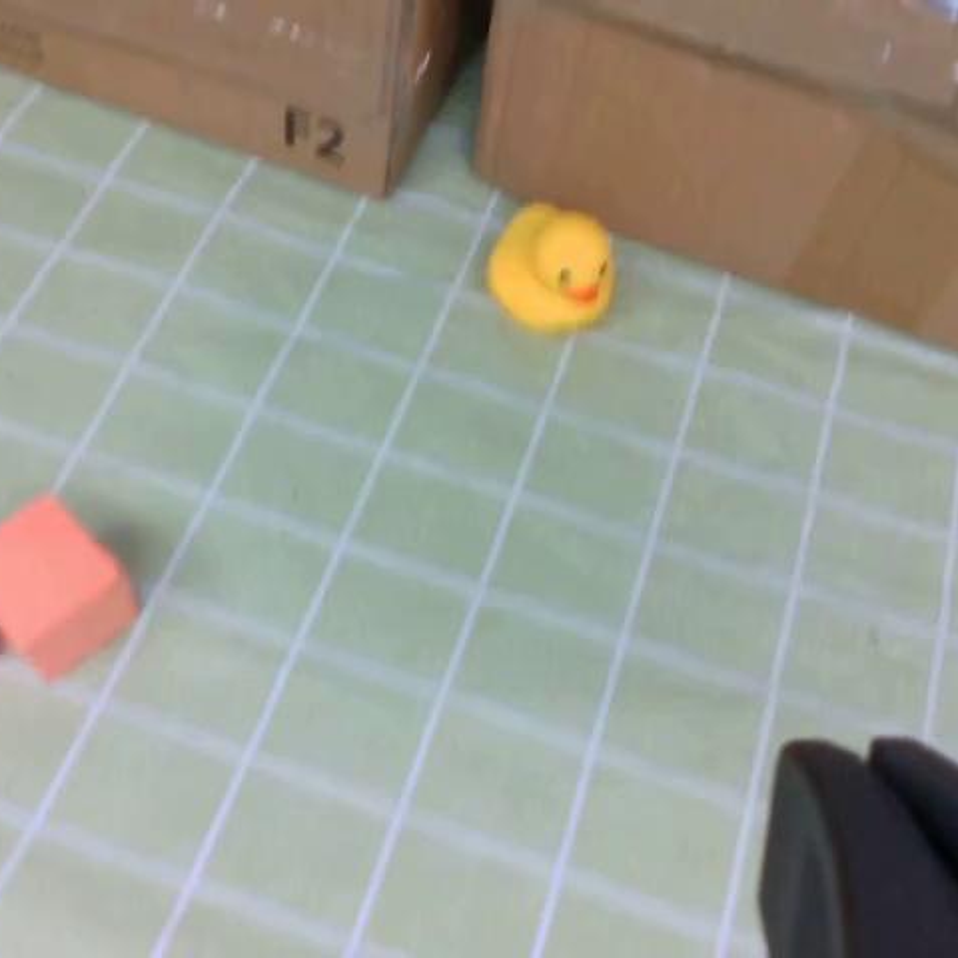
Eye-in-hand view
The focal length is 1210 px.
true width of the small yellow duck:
46 millimeters
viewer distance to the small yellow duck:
422 millimeters
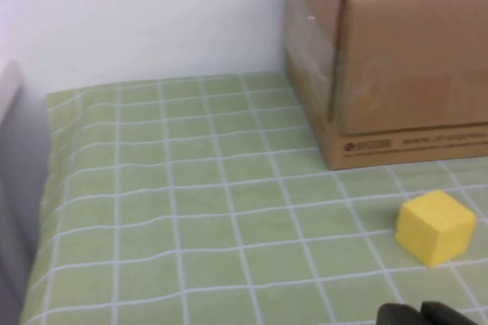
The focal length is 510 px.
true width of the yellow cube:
58 millimeters
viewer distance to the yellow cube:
362 millimeters
